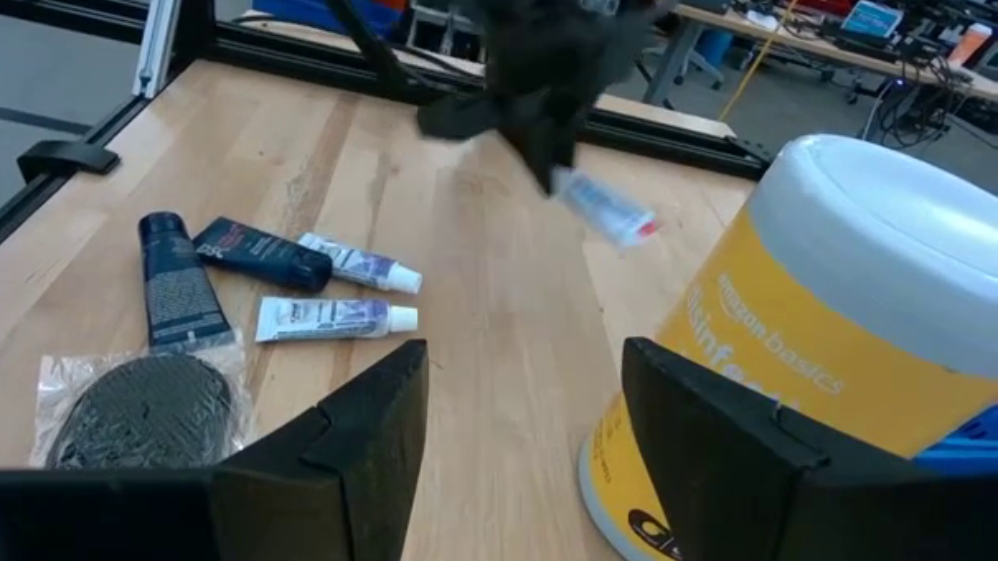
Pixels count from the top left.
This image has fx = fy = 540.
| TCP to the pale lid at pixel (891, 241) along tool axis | 5.6cm. |
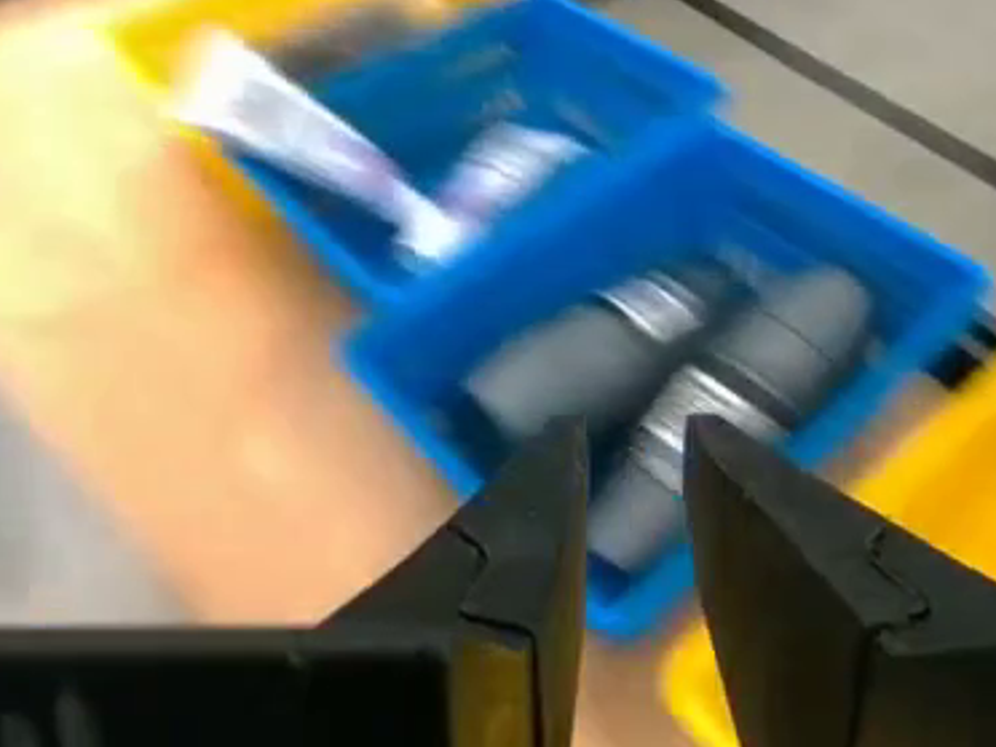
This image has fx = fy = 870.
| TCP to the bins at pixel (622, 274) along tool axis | 19.0cm. |
